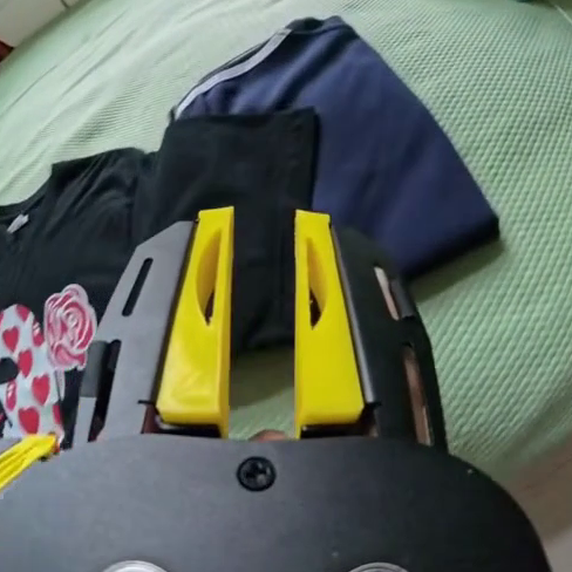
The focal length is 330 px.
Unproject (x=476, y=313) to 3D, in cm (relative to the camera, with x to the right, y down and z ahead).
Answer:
(14.8, 2.6, 23.5)

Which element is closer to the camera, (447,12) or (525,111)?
(525,111)

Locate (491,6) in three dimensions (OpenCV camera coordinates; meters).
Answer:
(0.293, -0.361, 0.287)

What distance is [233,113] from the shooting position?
0.294 metres

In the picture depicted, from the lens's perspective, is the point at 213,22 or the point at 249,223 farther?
the point at 213,22

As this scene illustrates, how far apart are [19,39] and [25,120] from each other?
1.041m

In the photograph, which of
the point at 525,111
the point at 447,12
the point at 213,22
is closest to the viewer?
the point at 525,111

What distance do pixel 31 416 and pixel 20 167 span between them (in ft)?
1.568

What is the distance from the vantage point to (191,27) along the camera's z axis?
1.509 ft

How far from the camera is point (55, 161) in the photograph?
44.8 centimetres

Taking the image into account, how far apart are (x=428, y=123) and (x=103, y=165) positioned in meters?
0.405

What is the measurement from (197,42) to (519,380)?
2.016 feet

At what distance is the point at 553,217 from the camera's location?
8.88 inches

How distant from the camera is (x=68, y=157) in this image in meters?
0.439

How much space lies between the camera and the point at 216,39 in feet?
1.364

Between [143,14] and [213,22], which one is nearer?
[213,22]

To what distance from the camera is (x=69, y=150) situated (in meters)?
0.444

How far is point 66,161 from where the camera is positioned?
1.370 ft

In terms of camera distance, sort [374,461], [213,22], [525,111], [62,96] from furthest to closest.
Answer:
[62,96] > [213,22] > [525,111] > [374,461]

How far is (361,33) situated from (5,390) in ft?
2.255

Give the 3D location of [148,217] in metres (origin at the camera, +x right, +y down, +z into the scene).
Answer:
(-0.146, -0.069, 0.322)

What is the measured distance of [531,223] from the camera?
0.233 metres

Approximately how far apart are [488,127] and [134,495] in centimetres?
35.6
